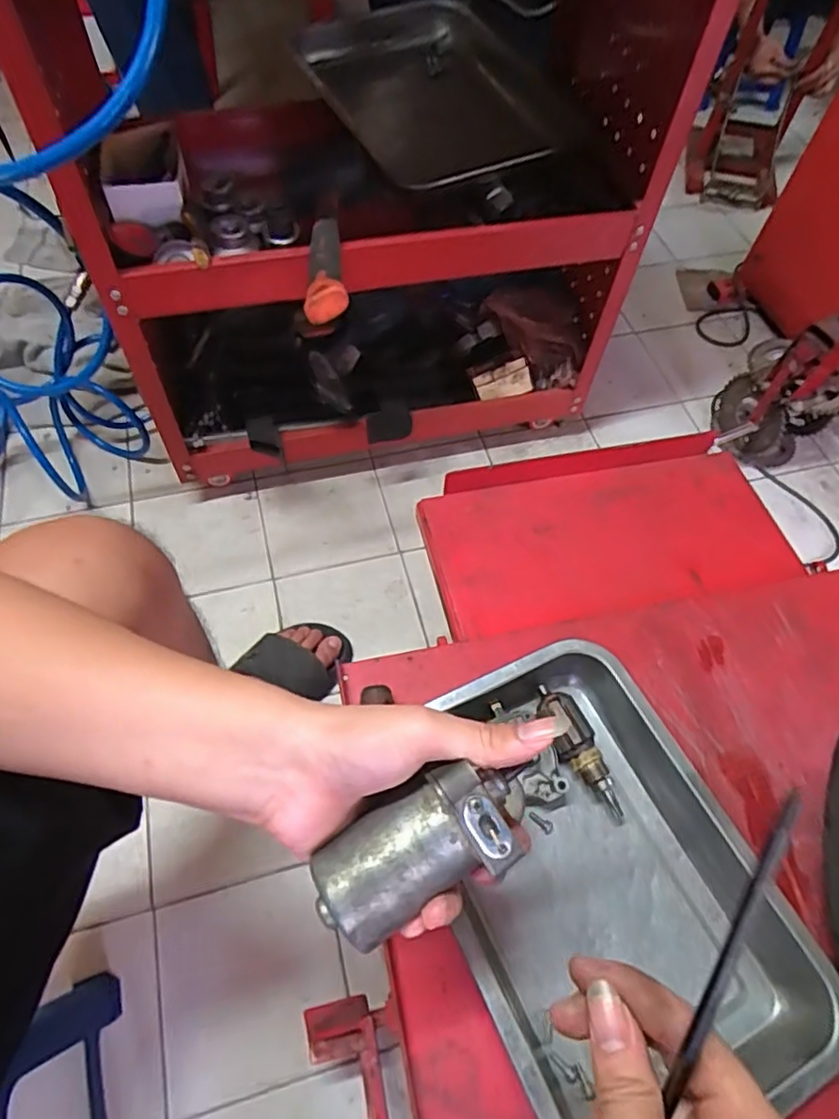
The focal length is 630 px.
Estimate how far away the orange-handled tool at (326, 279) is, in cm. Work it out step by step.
Opposite edges: (332, 217), (320, 327)
Real span across the view ≈ 11.8 cm
Span in the image = √((332 - 320)² + (327 - 217)²) = 111 px
Depth = focal length × real span / span in the image = 630 × 11.8 / 111 = 67.0 cm
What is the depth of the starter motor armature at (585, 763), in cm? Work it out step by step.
Opposite edges: (556, 692), (619, 823)
Real span across the view ≈ 11.7 cm
Span in the image = √((619 - 556)² + (823 - 692)²) = 145 px
Depth = focal length × real span / span in the image = 630 × 11.7 / 145 = 50.8 cm
